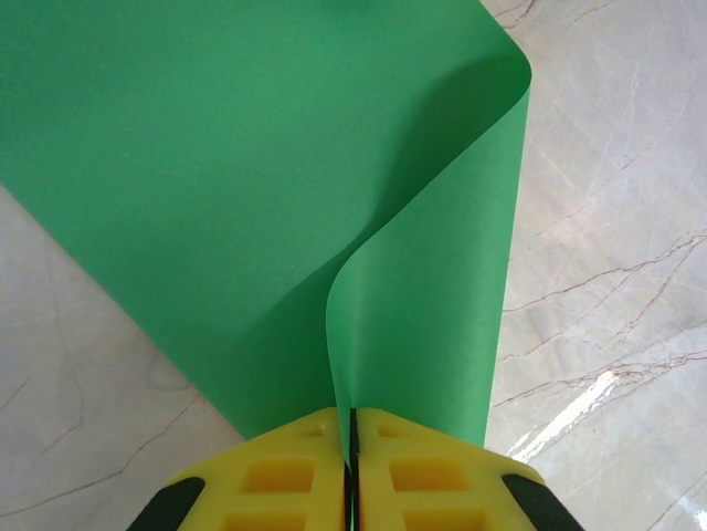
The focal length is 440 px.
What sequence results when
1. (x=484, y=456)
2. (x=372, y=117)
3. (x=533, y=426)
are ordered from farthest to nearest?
1. (x=533, y=426)
2. (x=372, y=117)
3. (x=484, y=456)

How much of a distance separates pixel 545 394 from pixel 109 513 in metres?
0.103

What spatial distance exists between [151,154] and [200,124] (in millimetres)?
10

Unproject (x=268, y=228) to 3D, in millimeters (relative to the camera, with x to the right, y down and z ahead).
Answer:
(-15, -8, 85)

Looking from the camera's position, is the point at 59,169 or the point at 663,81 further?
the point at 663,81

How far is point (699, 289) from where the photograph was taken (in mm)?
127

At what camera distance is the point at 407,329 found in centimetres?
9.5

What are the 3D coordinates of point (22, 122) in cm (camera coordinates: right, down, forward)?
(-5.4, -2.4, 7.1)

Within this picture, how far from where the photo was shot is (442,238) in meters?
0.096

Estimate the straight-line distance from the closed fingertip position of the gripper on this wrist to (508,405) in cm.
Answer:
4.3

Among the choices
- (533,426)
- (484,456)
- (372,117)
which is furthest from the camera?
(533,426)

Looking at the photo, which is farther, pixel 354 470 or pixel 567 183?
pixel 567 183

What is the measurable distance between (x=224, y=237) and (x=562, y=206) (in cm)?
8.2

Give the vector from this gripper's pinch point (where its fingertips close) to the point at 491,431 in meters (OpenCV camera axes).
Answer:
(0.035, 0.006, 0.016)

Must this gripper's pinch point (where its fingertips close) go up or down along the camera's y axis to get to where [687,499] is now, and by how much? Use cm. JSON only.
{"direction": "down", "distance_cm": 3.8}

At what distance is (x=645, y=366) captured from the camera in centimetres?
12.3

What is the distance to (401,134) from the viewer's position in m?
0.092

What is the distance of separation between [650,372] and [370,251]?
9.5 centimetres

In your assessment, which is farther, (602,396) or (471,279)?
(602,396)

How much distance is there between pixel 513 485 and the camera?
0.195 ft

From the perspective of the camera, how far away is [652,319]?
122 mm

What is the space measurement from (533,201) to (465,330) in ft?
0.117

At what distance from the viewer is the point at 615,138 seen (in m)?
0.111

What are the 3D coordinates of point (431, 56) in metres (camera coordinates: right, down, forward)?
(0.018, -0.045, 0.093)

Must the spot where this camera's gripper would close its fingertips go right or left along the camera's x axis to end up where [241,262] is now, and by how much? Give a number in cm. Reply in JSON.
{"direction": "left", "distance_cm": 2.1}

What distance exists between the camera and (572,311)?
0.113m

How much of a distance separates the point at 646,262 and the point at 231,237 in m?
0.112
